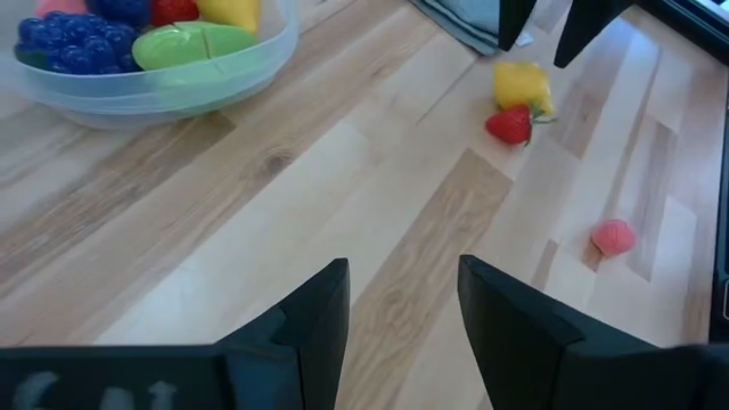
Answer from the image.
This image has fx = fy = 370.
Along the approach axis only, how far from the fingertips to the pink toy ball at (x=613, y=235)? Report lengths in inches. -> It's 6.2 in.
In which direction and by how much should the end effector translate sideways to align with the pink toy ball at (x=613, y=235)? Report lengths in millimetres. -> 174 mm right.
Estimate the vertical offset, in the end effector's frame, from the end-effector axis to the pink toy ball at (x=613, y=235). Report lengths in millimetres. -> Move the gripper 57 mm down.
